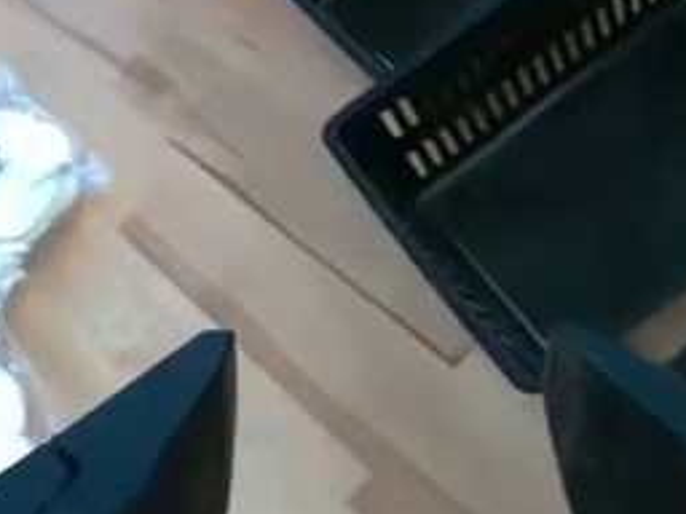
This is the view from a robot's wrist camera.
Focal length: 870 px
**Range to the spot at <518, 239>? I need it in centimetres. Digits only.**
30.3

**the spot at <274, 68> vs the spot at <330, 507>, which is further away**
spot at <274, 68>

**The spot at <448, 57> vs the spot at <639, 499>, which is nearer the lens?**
spot at <639, 499>

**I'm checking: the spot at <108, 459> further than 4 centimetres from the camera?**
Yes.

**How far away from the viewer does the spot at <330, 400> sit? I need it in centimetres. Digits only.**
30.8

